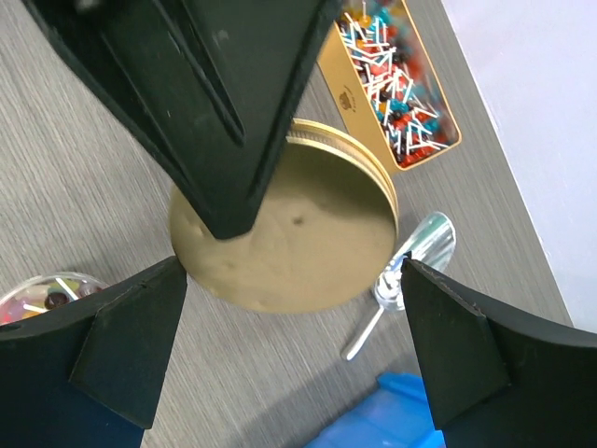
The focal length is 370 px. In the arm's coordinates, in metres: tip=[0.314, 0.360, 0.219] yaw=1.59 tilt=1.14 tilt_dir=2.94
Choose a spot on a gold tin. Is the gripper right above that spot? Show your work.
Gold tin: pixel (320, 243)
Going straight down, the gripper lands at: (293, 267)
Offset right in the picture ≈ -0.002 m
Offset up in the picture ≈ 0.006 m
Picture right, in the arm's axes = (cos(yaw), sin(yaw)) = (cos(1.59), sin(1.59)) = (-0.019, 1.000)
Picture up, in the arm's axes = (-sin(yaw), cos(yaw)) = (-1.000, -0.019)
Move = offset right × picture right + offset up × picture up = -0.002 × (-0.019, 1.000) + 0.006 × (-1.000, -0.019) = (-0.006, -0.002) m
Target = tip + move = (0.314, 0.360) + (-0.006, -0.002) = (0.308, 0.358) m
Length of the move = √((-0.006)² + (-0.002)²) = 0.006 m
Lined up (within 0.02 m)? 0.006 < 0.02, so yes
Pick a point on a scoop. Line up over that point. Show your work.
Scoop: pixel (430, 245)
Going straight down, the gripper lands at: (293, 267)
Offset right in the picture ≈ 0.219 m
Offset up in the picture ≈ 0.045 m
Picture right, in the arm's axes = (cos(yaw), sin(yaw)) = (cos(1.59), sin(1.59)) = (-0.019, 1.000)
Picture up, in the arm's axes = (-sin(yaw), cos(yaw)) = (-1.000, -0.019)
Move = offset right × picture right + offset up × picture up = 0.219 × (-0.019, 1.000) + 0.045 × (-1.000, -0.019) = (-0.049, 0.218) m
Target = tip + move = (0.314, 0.360) + (-0.049, 0.218) = (0.265, 0.578) m
Length of the move = √((-0.049)² + 0.218²) = 0.223 m
Already lined up (within 0.02 m)? 0.223 ≥ 0.02, so no
